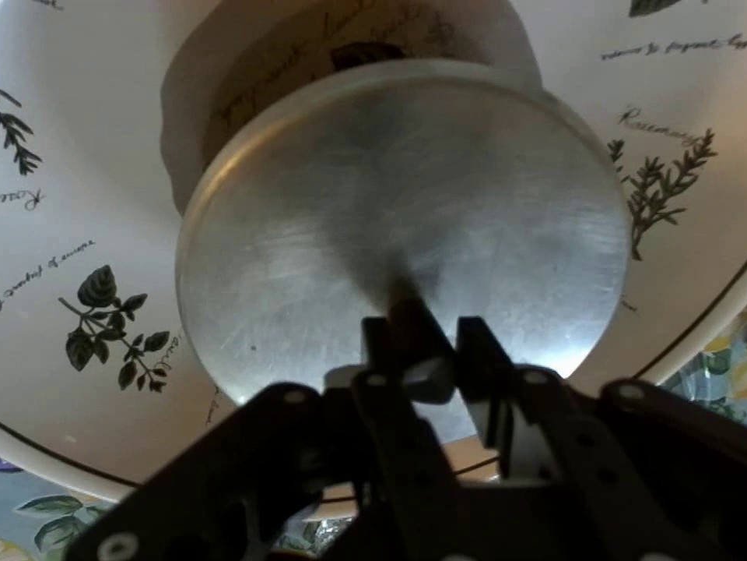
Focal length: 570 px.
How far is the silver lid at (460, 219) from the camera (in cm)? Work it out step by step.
True size ≈ 12.7 cm
Opposite edges: (179, 243), (624, 206)
Size in the image = √((624 - 179)² + (243 - 206)²) = 447 px
Distance = focal length · true size / size in the image = 570 · 12.7 / 447 = 16.2 cm
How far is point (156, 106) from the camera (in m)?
0.21
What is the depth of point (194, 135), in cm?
21.7
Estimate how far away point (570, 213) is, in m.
0.16
